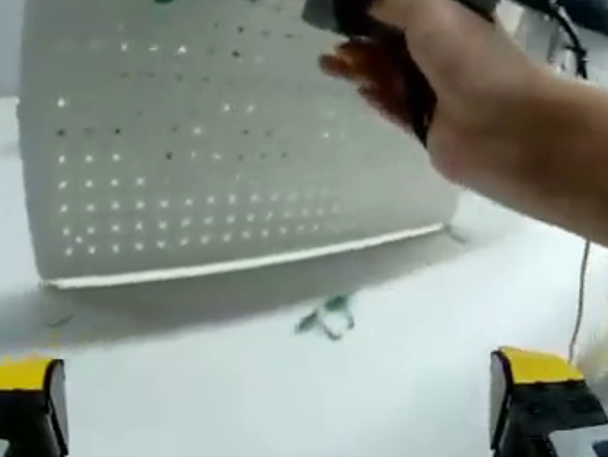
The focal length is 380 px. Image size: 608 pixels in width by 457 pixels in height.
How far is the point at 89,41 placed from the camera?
0.240m

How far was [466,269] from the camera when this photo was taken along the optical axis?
0.608 metres

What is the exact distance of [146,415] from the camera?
268 millimetres

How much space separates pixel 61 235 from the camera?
1.043 ft

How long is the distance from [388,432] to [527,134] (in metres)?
0.296

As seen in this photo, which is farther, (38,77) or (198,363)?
(198,363)

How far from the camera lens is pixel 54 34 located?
0.219m

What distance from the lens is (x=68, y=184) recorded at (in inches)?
11.64

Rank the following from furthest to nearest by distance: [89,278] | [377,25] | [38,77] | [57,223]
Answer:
[89,278] > [57,223] > [38,77] > [377,25]

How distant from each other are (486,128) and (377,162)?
38.6 cm

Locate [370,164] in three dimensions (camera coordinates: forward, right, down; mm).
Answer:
(503, 91, -85)

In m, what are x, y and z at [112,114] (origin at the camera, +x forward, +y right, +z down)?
(0.286, -0.165, -0.095)

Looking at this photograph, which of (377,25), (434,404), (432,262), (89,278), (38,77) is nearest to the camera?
(377,25)

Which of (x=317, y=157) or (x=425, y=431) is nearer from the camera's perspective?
(x=425, y=431)

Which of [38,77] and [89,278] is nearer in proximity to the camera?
[38,77]

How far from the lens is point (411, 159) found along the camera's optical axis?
0.548 meters

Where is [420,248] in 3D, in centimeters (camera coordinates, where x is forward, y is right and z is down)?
(63.5, 20.1, 3.7)

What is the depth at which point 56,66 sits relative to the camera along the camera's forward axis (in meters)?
0.235

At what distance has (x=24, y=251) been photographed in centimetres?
36.9

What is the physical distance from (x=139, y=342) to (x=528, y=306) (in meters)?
0.569

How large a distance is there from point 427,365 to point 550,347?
233 millimetres

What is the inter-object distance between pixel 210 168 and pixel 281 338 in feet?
0.631

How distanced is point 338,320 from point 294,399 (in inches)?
5.03
